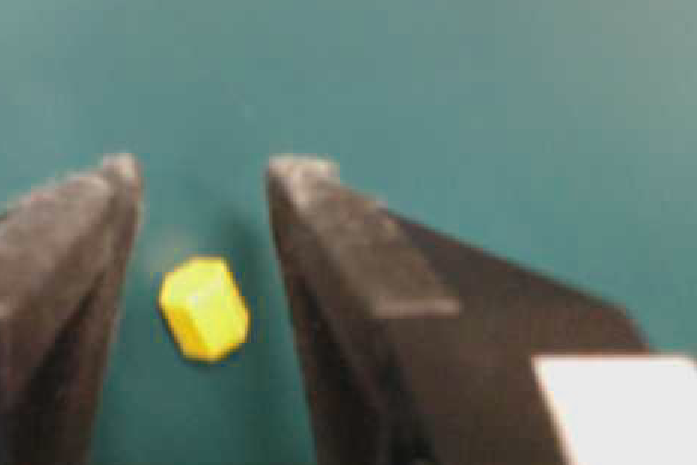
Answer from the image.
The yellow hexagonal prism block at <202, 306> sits 0.18 m from the camera.
